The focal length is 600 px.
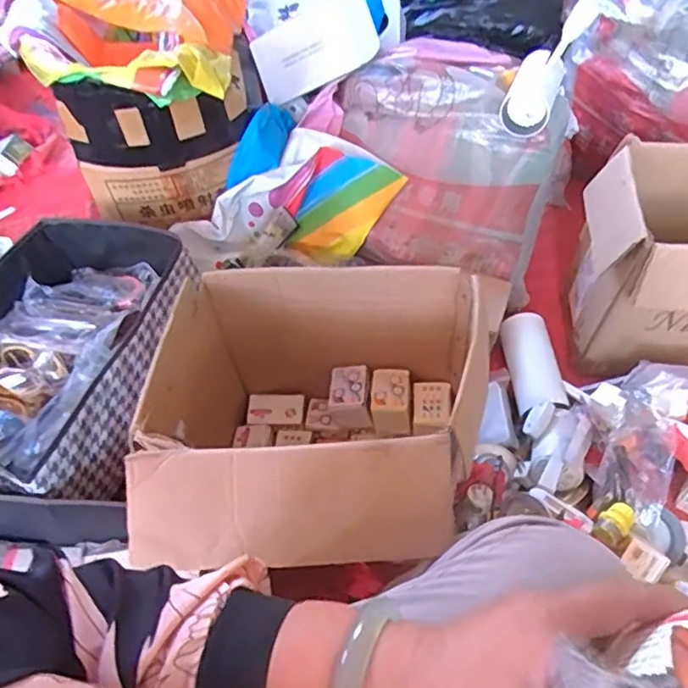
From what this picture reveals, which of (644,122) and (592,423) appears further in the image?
(644,122)

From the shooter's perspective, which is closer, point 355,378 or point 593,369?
point 355,378

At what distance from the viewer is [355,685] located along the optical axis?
0.26m

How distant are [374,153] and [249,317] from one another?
0.55 meters

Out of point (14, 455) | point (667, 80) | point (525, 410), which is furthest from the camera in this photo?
point (667, 80)

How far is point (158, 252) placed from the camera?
1008mm

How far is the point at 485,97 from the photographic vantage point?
3.421 feet

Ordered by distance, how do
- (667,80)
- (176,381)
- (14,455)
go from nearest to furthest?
(176,381) → (14,455) → (667,80)

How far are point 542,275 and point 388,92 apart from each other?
459mm

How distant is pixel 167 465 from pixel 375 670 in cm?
35.2

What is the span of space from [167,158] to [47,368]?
376 millimetres

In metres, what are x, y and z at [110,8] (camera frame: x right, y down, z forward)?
(-0.399, -0.574, 1.026)

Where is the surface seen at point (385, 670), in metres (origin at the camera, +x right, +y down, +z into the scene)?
(0.017, 0.139, 0.255)

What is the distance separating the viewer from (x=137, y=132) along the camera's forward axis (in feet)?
3.02

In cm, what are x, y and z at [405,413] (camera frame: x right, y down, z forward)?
(8.1, 9.2, 79.6)

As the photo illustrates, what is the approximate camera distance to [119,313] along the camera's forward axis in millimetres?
978

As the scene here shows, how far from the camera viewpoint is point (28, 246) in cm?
96.9

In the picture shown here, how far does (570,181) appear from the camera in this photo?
1.29 metres

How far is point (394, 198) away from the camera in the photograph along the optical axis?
106.1 centimetres

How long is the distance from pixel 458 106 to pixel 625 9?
320 millimetres

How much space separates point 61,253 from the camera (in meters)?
1.02

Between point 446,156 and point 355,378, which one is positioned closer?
point 355,378

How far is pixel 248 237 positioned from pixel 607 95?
742mm
